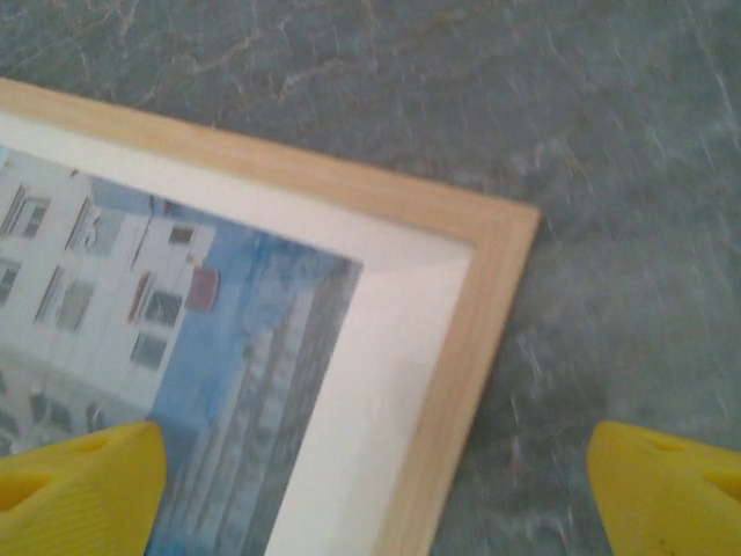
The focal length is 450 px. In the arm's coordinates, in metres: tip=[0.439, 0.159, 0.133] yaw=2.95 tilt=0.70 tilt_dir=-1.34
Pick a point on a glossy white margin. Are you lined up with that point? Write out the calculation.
Glossy white margin: pixel (391, 335)
Where the gripper would land if lowered vertically: (460, 397)
Offset right in the image ~ -0.031 m
Offset up in the image ~ 0.027 m
Image right, in the arm's axes = (cos(yaw), sin(yaw)) = (cos(2.95), sin(2.95)) = (-0.982, 0.190)
Image up, in the arm's axes = (-sin(yaw), cos(yaw)) = (-0.190, -0.982)
Move = offset right * image right + offset up * image up = -0.031 * (-0.982, 0.190) + 0.027 * (-0.190, -0.982) = (0.025, -0.032) m
Target = tip + move = (0.439, 0.159) + (0.025, -0.032) = (0.464, 0.127) m
Length of the move = sqrt(0.025**2 + (-0.032)**2) = 0.041 m
Lined up (within 0.02 m)? 0.041 >= 0.02, so no
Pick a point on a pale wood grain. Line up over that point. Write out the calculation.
Pale wood grain: pixel (500, 226)
Where the gripper would land if lowered vertically: (460, 397)
Offset right in the image ~ 0.021 m
Offset up in the image ~ 0.073 m
Image right, in the arm's axes = (cos(yaw), sin(yaw)) = (cos(2.95), sin(2.95)) = (-0.982, 0.190)
Image up, in the arm's axes = (-sin(yaw), cos(yaw)) = (-0.190, -0.982)
Move = offset right * image right + offset up * image up = 0.021 * (-0.982, 0.190) + 0.073 * (-0.190, -0.982) = (-0.034, -0.068) m
Target = tip + move = (0.439, 0.159) + (-0.034, -0.068) = (0.405, 0.091) m
Length of the move = sqrt((-0.034)**2 + (-0.068)**2) = 0.076 m
Lined up before the move (within 0.02 m)? 0.076 >= 0.02, so no
